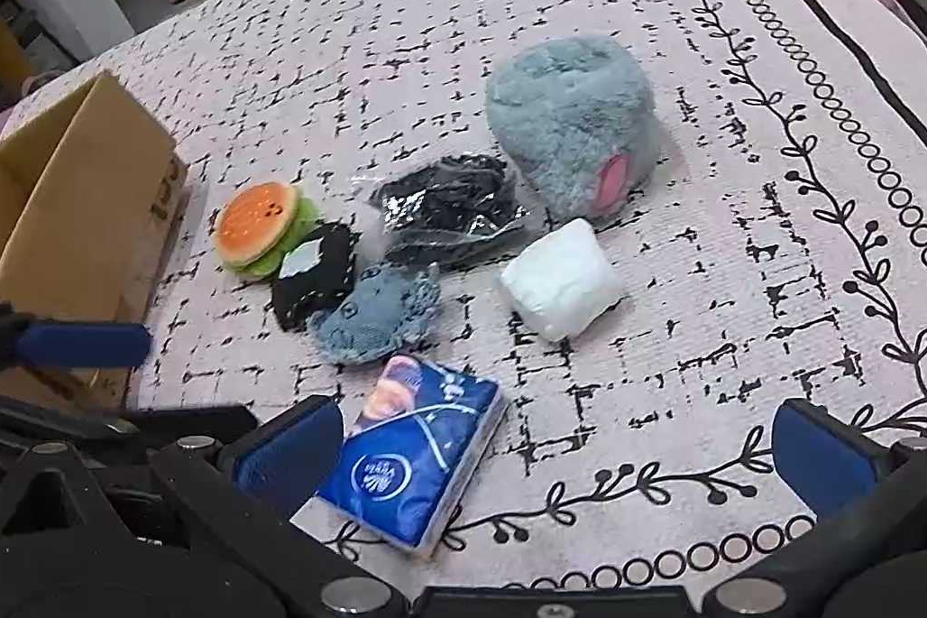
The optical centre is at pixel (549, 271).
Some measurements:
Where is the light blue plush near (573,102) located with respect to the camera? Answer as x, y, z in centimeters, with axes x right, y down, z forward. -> (0.7, -5.8, 28.0)
